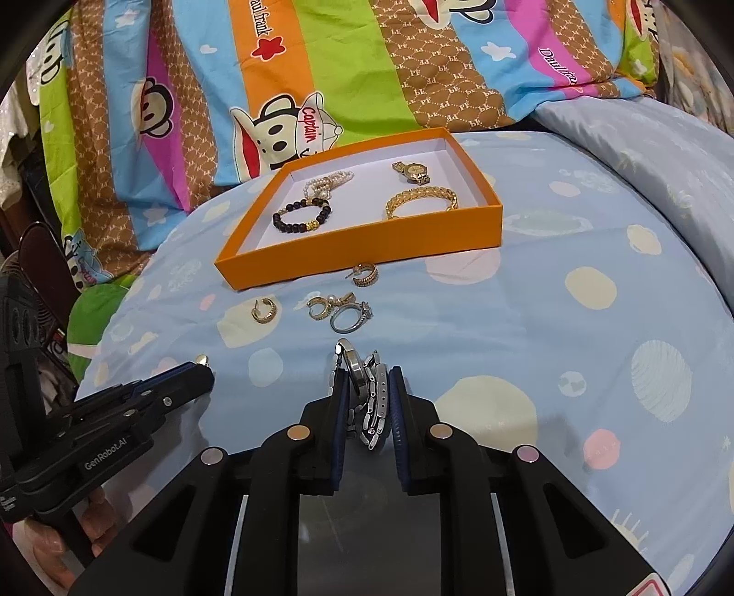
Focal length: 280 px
- Is the gap between the camera and the spot at (317, 163) smaller than 20 cm? True or false?
- false
- I'd like the distance from the camera to the spot at (219, 107). (in centimeters)
- It's about 40.5 cm away.
- Estimate, in the real 3D scene, the distance from the spot at (254, 137) to the spot at (343, 236). (in centimeters)
- Just about 41.0 cm.
- please estimate depth for the spot at (181, 331)
(in centimeters)
- About 21.0 cm.
- Which is farther out, the spot at (254, 137) or the spot at (195, 398)?
- Looks like the spot at (254, 137).
